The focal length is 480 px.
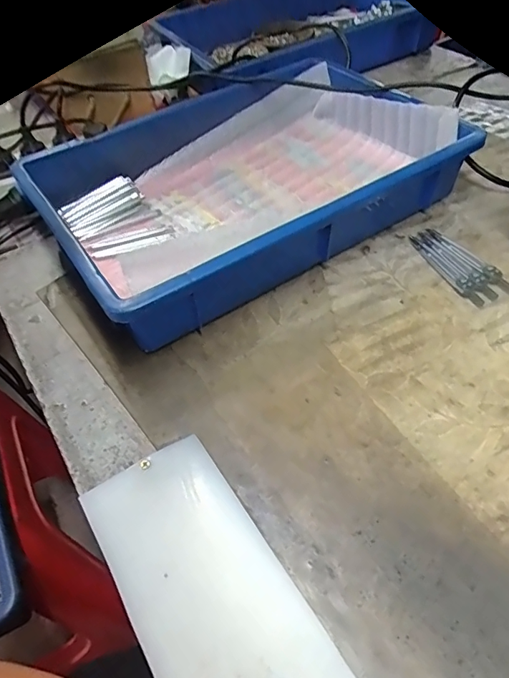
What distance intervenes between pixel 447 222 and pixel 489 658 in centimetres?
39.9

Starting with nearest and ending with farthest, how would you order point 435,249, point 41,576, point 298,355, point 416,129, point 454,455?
1. point 454,455
2. point 298,355
3. point 435,249
4. point 416,129
5. point 41,576

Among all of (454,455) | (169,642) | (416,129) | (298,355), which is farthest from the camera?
(416,129)

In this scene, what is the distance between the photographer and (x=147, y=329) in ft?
1.265

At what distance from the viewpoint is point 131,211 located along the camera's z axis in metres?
0.530

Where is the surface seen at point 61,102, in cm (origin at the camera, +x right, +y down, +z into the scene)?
(-22.7, -27.8, 56.0)

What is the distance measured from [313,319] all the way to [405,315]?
0.281ft

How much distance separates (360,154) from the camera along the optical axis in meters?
0.582

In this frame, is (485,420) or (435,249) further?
(435,249)

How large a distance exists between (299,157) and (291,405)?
1.130 ft

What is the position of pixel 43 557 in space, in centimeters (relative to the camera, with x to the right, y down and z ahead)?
(-25.7, 26.6, 57.9)

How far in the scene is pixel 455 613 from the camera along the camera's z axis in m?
0.286

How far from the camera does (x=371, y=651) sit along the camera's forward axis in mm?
277

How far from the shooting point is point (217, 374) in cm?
40.7

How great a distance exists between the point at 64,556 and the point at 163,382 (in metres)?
0.345

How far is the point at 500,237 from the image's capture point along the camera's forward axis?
19.39 inches

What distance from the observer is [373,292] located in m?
0.460

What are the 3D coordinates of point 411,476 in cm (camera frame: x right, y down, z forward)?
(11.3, 9.9, 34.2)

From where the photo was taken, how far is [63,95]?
1.837 ft

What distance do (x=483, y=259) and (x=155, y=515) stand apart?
1.268 feet

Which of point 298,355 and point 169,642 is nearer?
point 169,642

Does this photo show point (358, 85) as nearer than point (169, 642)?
No

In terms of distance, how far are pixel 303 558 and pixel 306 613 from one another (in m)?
0.035
